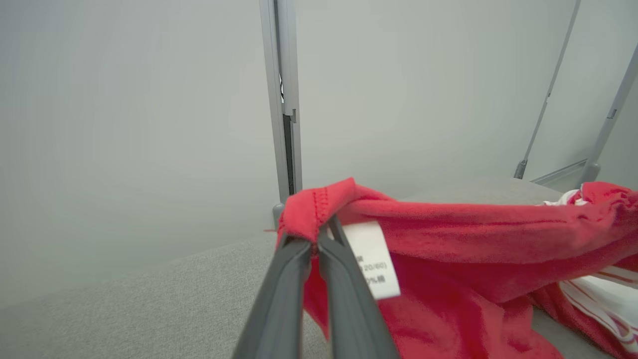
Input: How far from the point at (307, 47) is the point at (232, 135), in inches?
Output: 10.8
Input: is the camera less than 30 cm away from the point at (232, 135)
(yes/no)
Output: No.
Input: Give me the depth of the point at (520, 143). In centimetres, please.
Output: 101.0
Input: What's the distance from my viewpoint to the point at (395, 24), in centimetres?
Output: 61.5
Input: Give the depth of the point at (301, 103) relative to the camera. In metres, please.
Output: 0.615
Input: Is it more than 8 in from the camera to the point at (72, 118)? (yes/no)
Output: Yes.
